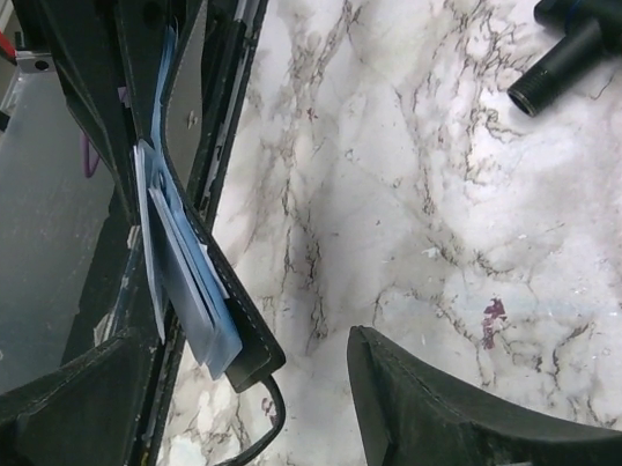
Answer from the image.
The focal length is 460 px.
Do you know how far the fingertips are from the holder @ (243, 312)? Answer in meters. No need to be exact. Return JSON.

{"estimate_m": 0.01}

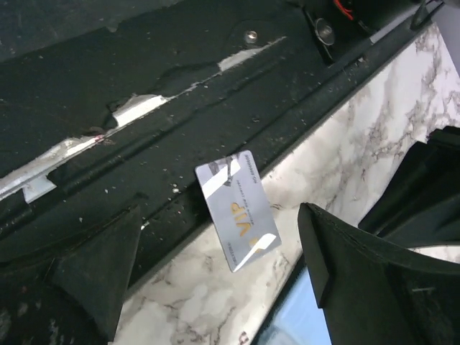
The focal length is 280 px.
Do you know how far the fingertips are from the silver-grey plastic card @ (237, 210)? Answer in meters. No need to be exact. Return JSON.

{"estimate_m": 0.08}

